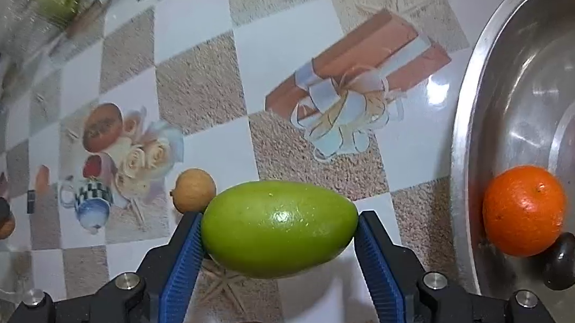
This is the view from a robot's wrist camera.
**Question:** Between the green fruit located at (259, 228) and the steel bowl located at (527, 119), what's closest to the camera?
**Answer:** the green fruit

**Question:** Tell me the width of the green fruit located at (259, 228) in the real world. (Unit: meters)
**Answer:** approximately 0.035 m

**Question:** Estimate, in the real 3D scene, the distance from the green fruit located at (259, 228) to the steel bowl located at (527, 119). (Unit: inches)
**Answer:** approximately 5.6 in

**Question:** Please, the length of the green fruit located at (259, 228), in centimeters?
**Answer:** approximately 5.5 cm

